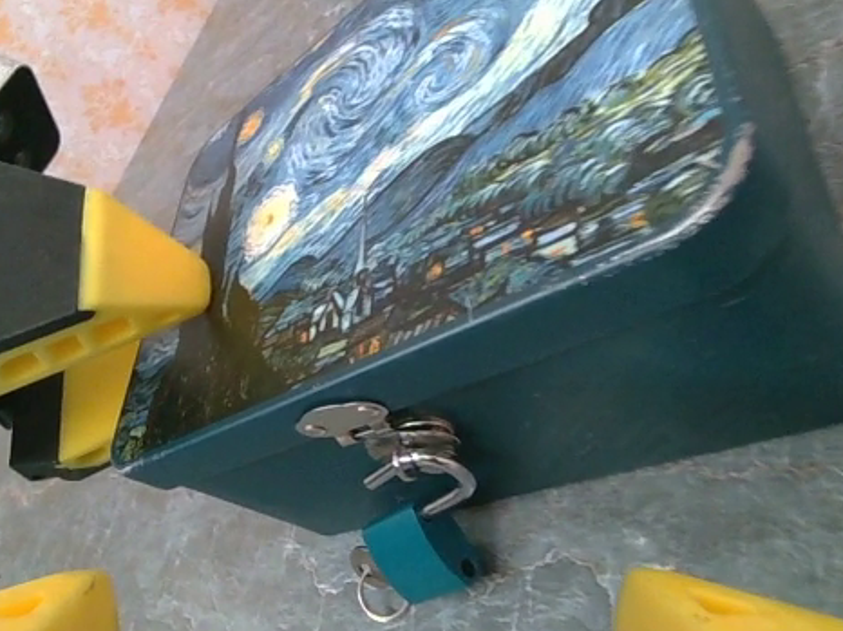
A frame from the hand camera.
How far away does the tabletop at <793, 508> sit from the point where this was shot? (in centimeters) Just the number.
13.6
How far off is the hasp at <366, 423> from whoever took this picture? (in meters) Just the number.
0.145
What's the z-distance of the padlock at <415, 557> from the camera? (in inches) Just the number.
6.9
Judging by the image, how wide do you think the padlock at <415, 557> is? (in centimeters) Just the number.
2.4
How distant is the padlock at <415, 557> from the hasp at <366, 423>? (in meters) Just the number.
0.048
